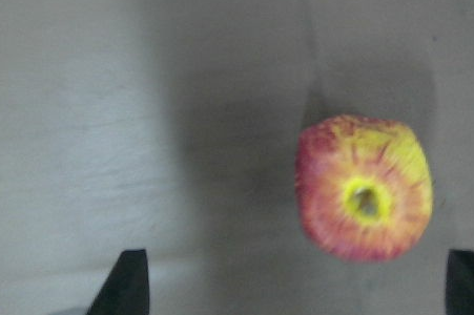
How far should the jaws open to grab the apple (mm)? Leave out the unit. 60
